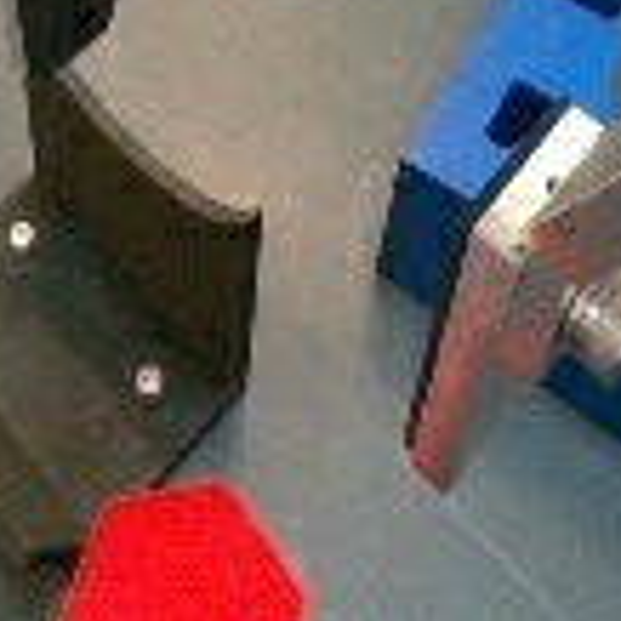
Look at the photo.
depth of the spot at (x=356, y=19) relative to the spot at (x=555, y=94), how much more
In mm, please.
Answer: 88
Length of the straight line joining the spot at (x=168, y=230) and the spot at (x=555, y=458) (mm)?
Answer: 158
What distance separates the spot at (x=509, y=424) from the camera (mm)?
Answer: 351
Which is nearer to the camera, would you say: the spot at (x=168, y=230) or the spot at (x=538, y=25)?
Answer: spot at (x=168, y=230)
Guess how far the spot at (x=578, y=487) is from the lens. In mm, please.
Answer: 341
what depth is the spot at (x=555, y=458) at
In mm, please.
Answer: 346
